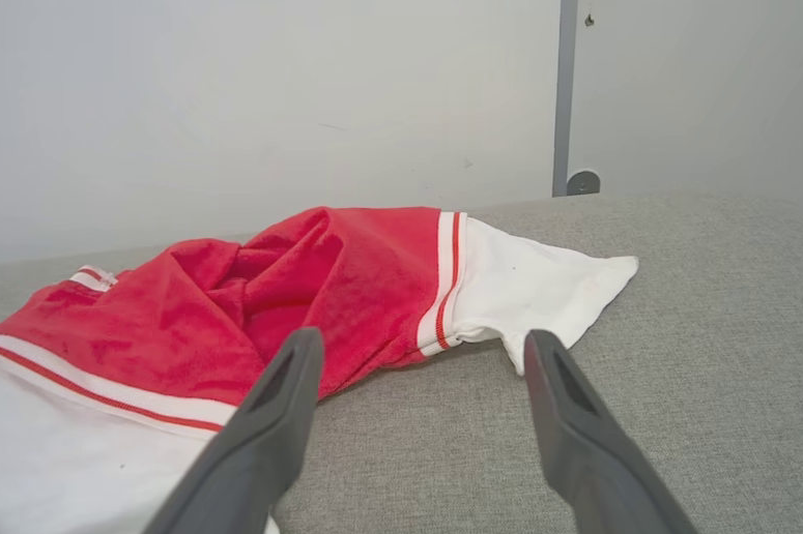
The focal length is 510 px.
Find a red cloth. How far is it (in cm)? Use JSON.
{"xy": [148, 342], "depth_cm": 22.9}
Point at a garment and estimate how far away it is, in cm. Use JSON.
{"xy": [74, 407], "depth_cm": 20.2}
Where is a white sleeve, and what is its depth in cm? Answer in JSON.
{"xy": [535, 285], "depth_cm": 28.6}
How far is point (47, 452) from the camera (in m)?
0.187
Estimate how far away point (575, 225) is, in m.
0.374
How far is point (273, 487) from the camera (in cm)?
8.0
